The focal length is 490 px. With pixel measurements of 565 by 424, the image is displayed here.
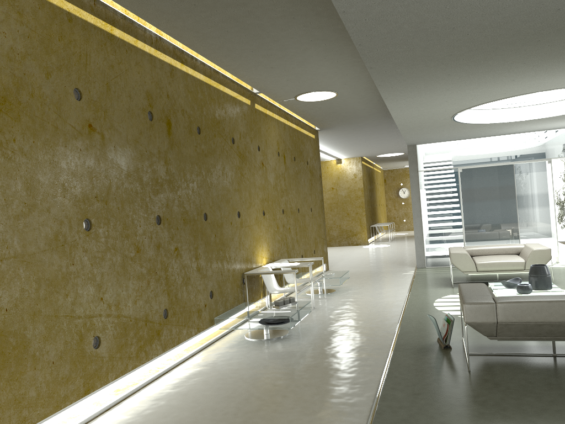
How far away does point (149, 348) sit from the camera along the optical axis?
439 centimetres

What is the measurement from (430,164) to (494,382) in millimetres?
7448

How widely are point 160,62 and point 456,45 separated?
2.82 meters

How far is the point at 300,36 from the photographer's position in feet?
17.3

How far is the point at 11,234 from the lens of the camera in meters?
3.06

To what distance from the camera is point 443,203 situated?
34.7 ft

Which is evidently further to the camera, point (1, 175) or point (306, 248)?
point (306, 248)

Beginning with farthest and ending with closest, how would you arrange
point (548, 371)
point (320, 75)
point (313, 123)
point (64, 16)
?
point (313, 123)
point (320, 75)
point (548, 371)
point (64, 16)

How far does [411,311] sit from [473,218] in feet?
15.5

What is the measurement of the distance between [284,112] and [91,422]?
6586 mm

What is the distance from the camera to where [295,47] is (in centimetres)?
558

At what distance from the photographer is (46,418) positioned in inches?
127

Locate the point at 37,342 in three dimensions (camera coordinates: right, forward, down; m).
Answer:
(-1.60, 3.19, 0.85)

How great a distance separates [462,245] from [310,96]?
15.8ft

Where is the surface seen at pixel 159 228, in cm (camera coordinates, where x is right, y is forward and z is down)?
(-118, 470, 16)

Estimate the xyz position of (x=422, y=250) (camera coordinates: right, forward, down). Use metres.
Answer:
(3.08, 10.73, 0.85)

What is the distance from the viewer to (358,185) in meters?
18.3

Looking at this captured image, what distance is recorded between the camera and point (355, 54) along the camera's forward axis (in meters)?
6.01

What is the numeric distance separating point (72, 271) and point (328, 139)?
10220 mm

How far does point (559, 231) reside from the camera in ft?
47.4

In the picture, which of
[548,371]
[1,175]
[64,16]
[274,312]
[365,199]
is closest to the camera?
[1,175]

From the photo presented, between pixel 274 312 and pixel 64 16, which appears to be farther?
pixel 274 312

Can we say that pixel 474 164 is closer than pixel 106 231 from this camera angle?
No
